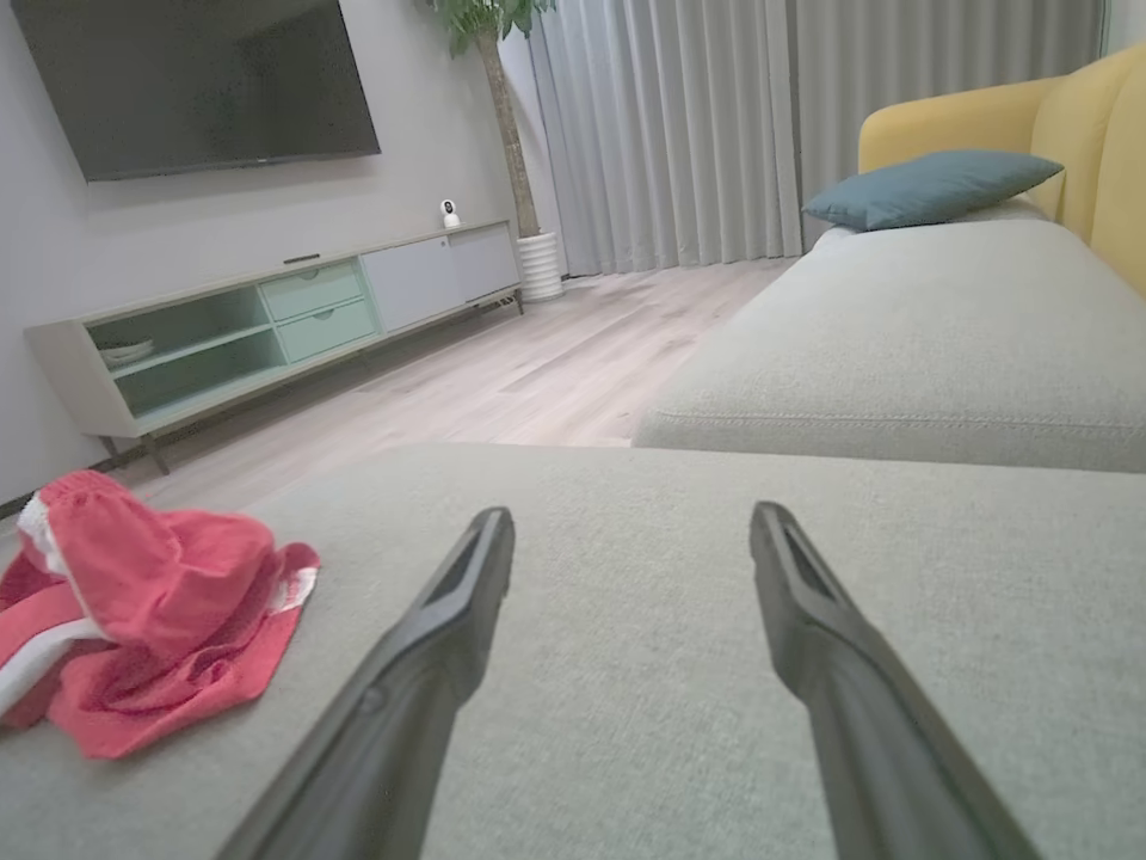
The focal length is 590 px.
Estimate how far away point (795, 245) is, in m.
3.530
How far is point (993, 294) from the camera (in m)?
0.710
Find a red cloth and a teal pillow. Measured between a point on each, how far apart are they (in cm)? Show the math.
Red cloth: pixel (131, 640), depth ≈ 27.2 cm
Teal pillow: pixel (917, 192), depth ≈ 140.5 cm
Difference in the image plane ≈ 121.5 cm
Depth difference = 140.5 - 27.2 = 113.3 cm
Total distance = √(difference in the image plane² + depth difference²) = √(121.5² + 113.3²) = 166.1 cm
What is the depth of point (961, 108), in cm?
222.3
